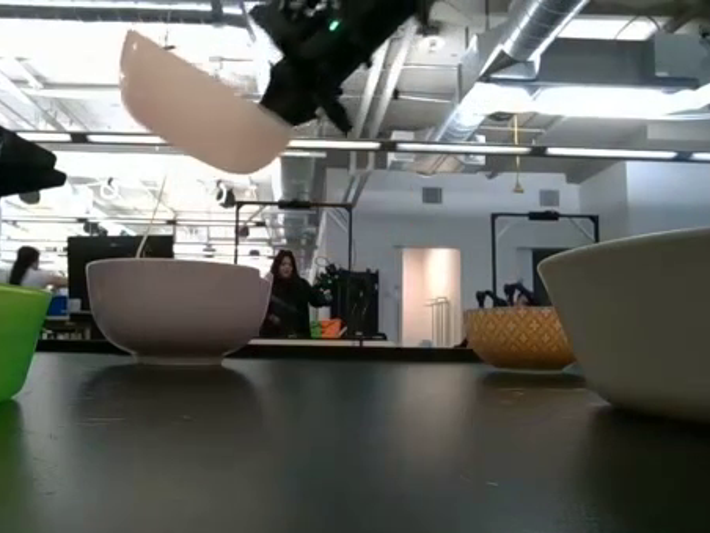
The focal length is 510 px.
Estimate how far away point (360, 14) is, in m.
0.500
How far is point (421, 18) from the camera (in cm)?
50.0
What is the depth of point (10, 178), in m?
0.420
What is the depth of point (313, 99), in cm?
55.1
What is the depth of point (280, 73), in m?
0.511
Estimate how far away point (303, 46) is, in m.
0.472
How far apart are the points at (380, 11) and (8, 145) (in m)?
0.355
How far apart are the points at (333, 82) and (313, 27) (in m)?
0.059
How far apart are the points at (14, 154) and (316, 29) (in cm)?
31.7
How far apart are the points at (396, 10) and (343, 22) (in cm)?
5.3
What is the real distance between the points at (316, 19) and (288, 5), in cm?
3.2
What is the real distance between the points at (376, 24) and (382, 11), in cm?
1.2
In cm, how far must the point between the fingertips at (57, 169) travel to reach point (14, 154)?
3.4
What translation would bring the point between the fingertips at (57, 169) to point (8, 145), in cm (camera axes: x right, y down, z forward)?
-2.2, -1.1, -3.0
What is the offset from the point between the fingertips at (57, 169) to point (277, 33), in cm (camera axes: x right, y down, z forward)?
17.6, -12.6, 3.5
